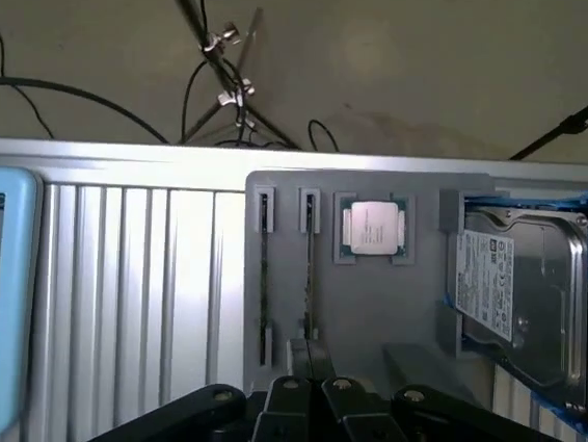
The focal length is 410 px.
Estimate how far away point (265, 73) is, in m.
1.188
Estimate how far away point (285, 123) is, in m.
1.186
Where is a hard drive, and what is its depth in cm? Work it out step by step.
Pixel: (520, 281)
Opposite edges: (518, 377), (523, 208)
Size in the image = √((523 − 518)² + (377 − 208)²) = 169 px
Actual size ≈ 9.8 cm
Distance from the camera = focal length × actual size ÷ size in the image = 410 × 9.8 ÷ 169 = 23.8 cm
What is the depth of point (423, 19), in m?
1.195
